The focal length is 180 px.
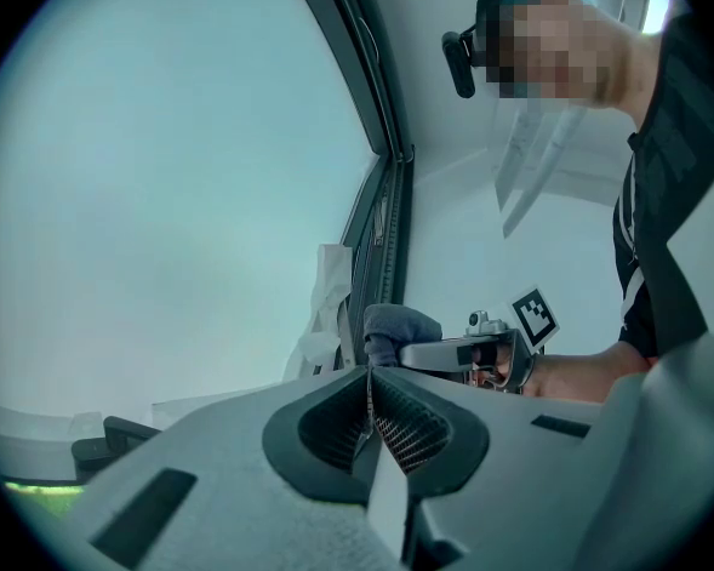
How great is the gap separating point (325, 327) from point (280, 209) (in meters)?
0.252

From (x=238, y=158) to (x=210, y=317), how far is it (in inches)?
8.45

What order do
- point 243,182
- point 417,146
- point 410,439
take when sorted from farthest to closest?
point 417,146
point 243,182
point 410,439

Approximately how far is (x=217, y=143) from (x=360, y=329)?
0.431 meters

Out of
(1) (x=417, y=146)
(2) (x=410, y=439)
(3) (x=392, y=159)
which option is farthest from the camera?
(1) (x=417, y=146)

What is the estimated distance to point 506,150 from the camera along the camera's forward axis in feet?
1.981

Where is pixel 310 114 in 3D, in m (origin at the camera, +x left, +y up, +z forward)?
(0.089, 0.311, 0.254)

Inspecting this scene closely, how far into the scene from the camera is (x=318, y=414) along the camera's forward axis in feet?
0.220

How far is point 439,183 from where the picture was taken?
49.5 cm

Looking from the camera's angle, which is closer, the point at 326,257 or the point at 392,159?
the point at 326,257

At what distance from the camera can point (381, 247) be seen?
46.1 cm

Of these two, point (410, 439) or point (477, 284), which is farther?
point (477, 284)

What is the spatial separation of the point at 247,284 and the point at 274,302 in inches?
2.70

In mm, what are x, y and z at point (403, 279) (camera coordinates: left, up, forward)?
(-118, 15, 457)

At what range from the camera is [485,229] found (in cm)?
41.2

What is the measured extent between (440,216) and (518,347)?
1.395 ft

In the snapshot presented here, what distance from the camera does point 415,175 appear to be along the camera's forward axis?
53.4 cm

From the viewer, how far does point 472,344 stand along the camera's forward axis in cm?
16.4

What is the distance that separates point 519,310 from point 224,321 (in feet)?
1.232

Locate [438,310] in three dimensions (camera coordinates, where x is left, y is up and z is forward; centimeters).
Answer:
(-19.5, -6.3, 41.5)

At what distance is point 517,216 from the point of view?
37.21 inches

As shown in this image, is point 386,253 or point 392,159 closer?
point 386,253

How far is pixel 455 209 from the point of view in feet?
1.499
